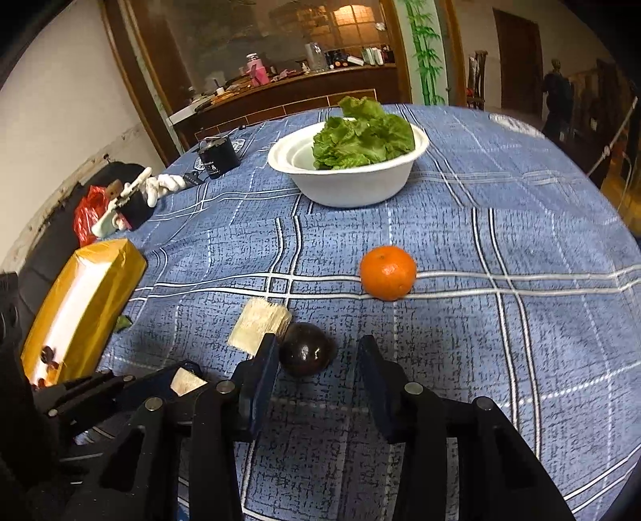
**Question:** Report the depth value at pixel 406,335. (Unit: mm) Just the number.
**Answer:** 128

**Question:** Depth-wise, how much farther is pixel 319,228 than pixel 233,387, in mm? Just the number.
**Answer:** 114

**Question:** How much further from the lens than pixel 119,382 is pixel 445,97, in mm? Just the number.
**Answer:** 699

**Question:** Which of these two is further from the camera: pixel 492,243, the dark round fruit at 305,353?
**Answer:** pixel 492,243

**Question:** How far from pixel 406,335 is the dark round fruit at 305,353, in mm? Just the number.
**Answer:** 57

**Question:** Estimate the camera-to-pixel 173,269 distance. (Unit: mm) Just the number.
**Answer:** 209

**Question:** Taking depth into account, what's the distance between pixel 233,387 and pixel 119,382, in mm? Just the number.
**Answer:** 98

